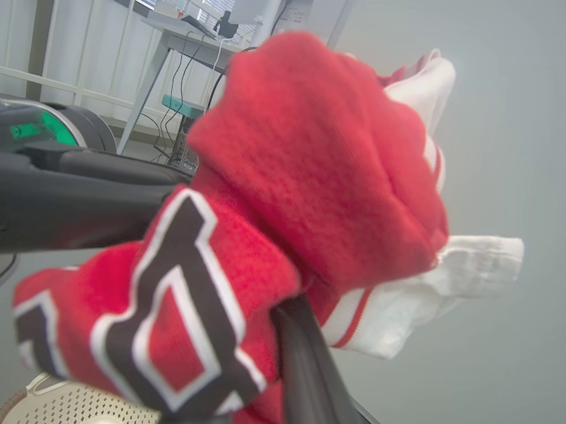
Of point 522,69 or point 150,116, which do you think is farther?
point 150,116

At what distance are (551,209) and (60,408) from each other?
867 millimetres

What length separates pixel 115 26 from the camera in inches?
87.07

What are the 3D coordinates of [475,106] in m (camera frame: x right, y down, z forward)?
(0.371, -0.204, 0.590)

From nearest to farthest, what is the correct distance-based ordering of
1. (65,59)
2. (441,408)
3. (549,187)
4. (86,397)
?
1. (86,397)
2. (549,187)
3. (441,408)
4. (65,59)

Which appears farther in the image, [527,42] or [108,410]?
[527,42]

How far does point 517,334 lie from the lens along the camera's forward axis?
56.7 cm

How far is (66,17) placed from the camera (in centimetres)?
185.7

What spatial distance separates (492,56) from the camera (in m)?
0.57

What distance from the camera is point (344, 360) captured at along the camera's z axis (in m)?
0.75

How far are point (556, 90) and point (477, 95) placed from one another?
118 mm

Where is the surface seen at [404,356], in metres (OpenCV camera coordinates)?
(0.271, 0.325, 0.673)

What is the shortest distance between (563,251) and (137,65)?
2.92 meters

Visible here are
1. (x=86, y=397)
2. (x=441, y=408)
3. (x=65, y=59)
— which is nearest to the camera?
(x=86, y=397)

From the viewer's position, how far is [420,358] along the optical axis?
656 millimetres

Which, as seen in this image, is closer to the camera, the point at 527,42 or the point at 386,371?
the point at 527,42

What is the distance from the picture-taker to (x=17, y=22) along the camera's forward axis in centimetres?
166.0

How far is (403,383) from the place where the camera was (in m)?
0.68

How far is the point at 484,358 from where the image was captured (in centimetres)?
59.6

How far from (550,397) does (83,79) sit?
3.15 metres

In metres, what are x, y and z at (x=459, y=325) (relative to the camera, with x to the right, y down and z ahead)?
(0.356, 0.230, 0.617)

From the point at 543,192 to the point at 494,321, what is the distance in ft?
0.84

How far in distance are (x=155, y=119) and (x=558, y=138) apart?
230.3cm
